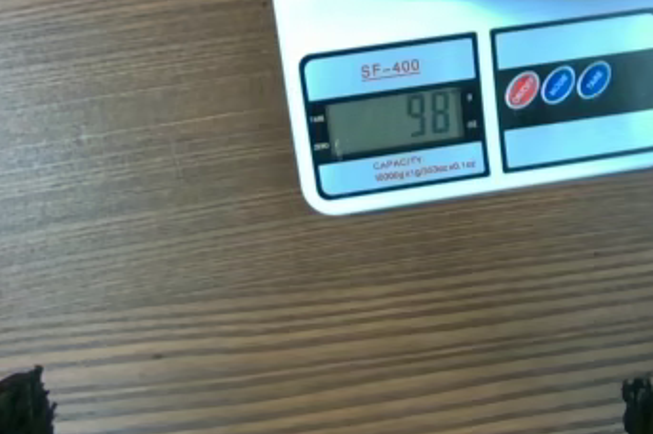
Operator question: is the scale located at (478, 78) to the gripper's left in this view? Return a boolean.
false
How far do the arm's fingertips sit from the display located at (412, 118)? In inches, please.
approximately 6.2in
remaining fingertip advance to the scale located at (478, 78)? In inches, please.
approximately 6.4in
